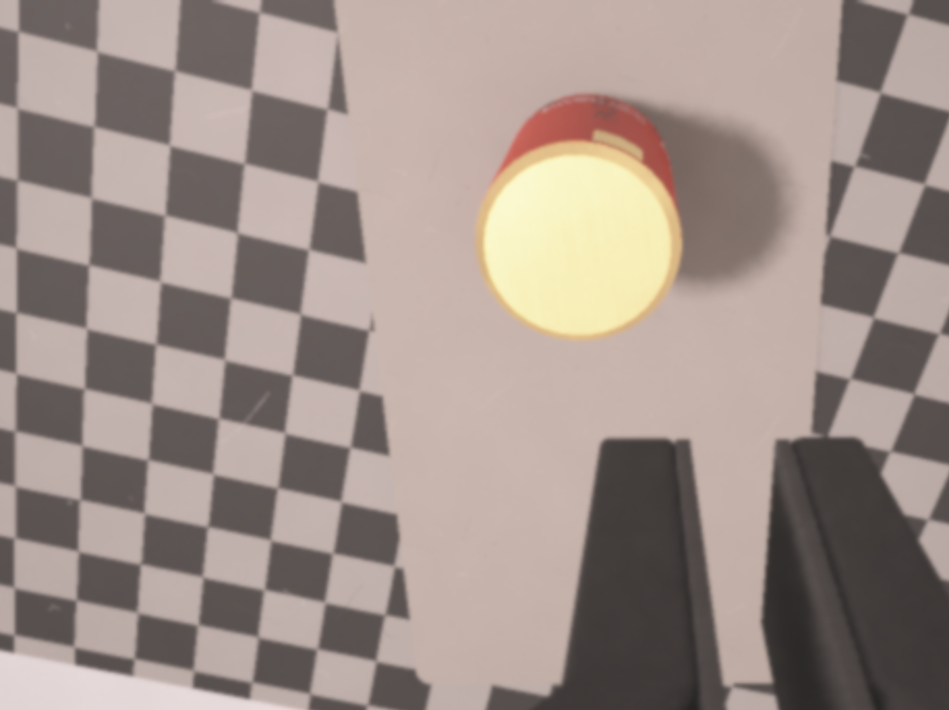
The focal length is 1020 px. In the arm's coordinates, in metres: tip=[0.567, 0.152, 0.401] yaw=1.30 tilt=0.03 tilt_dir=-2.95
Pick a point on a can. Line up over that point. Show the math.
Can: at (581, 220)
Where the gripper would land: (650, 42)
Error right in the picture ≈ -0.025 m
Error up in the picture ≈ -0.047 m
Picture right, in the arm's axes = (cos(yaw), sin(yaw)) = (cos(1.30), sin(1.30)) = (0.267, 0.964)
Picture up, in the arm's axes = (-sin(yaw), cos(yaw)) = (-0.964, 0.267)
Move = error right × picture right + error up × picture up = -0.025 × (0.267, 0.964) + (-0.047) × (-0.964, 0.267) = (0.039, -0.037) m
Goal = tip + move = (0.567, 0.152) + (0.039, -0.037) = (0.606, 0.115) m
Distance to move = √(0.039² + (-0.037)²) = 0.054 m
Lined up before moving (within 0.02 m)? 0.054 ≥ 0.02, so no
